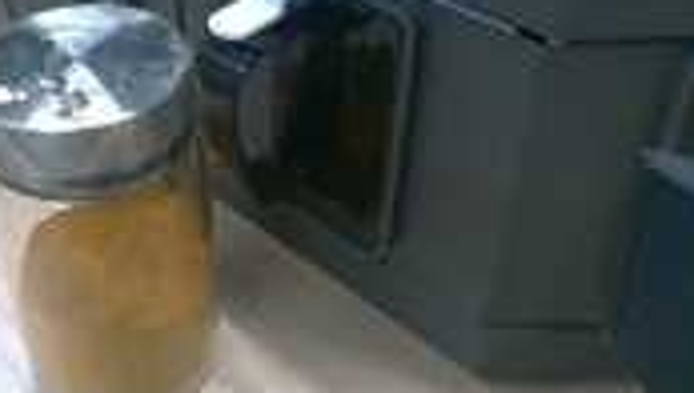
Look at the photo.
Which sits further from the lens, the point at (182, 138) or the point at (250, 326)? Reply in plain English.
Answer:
Comparing how far the point at (250, 326) and the point at (182, 138) are from the camera, the farther is the point at (250, 326).
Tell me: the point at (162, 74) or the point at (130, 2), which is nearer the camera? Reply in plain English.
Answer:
In the comparison between the point at (162, 74) and the point at (130, 2), the closer to the camera is the point at (162, 74).
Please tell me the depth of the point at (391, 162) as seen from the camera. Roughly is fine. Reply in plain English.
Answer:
The point at (391, 162) has a depth from the camera of 9 in.
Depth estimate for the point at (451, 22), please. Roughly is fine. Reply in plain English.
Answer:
The distance between the camera and the point at (451, 22) comes out to 8 in.
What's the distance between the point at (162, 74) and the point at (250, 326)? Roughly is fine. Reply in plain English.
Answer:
A straight line from the point at (162, 74) to the point at (250, 326) would be 4 in long.
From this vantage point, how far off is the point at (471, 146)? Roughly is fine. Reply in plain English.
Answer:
The point at (471, 146) is at a depth of 9 in.
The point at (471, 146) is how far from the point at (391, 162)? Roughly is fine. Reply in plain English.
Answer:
The point at (471, 146) lies at a distance from the point at (391, 162) of about 1 in.
